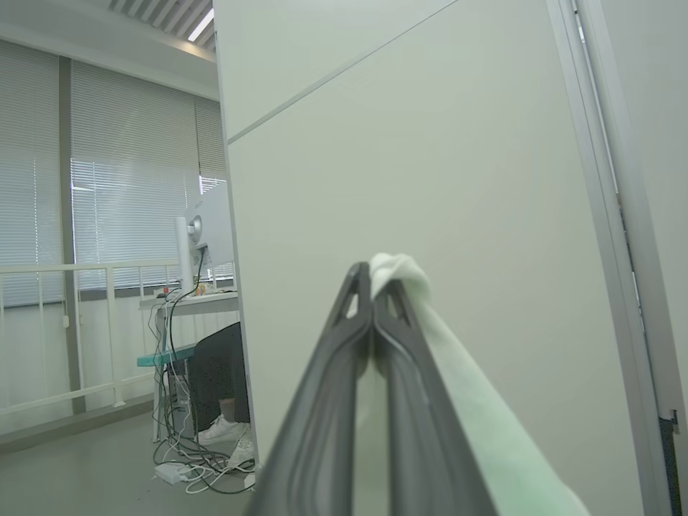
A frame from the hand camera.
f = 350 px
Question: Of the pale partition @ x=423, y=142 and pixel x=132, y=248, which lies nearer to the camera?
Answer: the pale partition @ x=423, y=142

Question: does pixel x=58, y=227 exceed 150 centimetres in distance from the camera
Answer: yes

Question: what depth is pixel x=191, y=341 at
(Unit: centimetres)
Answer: 211.3 centimetres

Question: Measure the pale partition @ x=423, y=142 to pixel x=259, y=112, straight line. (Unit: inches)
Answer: 24.4 inches

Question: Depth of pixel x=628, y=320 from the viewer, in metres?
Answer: 0.482 metres

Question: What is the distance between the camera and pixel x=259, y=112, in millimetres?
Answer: 1118 millimetres

